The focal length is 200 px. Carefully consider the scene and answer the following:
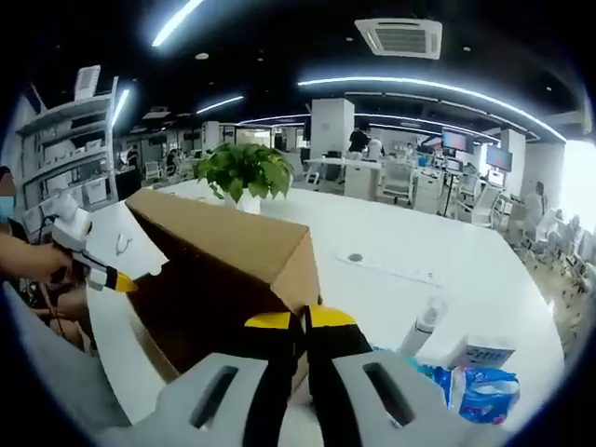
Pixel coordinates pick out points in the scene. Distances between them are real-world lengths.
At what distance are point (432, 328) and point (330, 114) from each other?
5.81m

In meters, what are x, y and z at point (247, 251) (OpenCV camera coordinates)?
(-0.025, 0.015, 0.094)

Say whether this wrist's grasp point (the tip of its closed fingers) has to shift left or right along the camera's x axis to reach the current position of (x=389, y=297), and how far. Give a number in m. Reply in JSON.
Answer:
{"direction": "right", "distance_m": 0.177}

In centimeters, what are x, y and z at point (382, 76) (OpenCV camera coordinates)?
(168.1, -288.5, 289.3)

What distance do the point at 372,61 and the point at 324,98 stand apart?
8.425 ft

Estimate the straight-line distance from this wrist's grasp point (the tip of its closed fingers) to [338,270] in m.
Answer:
0.34

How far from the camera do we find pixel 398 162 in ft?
8.86

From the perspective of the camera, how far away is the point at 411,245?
55.5 cm

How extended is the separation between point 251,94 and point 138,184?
4.05 meters

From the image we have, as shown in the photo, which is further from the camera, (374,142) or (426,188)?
(374,142)

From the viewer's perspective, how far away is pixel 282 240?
95mm

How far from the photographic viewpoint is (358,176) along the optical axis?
9.864ft

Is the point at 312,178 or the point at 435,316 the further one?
the point at 312,178

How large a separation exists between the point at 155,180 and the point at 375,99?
6.91m

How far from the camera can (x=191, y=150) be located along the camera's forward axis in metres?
5.84

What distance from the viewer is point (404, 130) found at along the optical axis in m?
5.27

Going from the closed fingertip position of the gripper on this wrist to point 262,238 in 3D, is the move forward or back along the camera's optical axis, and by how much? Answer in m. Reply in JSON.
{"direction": "back", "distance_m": 0.029}

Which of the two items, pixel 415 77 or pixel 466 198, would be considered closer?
pixel 415 77

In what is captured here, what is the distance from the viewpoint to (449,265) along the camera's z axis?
429 millimetres

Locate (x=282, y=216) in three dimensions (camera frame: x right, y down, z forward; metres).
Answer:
(-0.063, -0.016, 0.776)

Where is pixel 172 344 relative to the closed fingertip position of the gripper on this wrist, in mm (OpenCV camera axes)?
(-207, 137, 85)

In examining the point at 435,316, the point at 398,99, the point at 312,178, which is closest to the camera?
the point at 435,316

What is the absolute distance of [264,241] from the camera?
0.10 metres

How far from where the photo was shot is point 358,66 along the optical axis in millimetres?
2761

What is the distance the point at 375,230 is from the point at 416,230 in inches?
7.13

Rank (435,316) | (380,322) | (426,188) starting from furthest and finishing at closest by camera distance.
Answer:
(426,188)
(380,322)
(435,316)

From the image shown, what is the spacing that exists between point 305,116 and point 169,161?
451.8cm
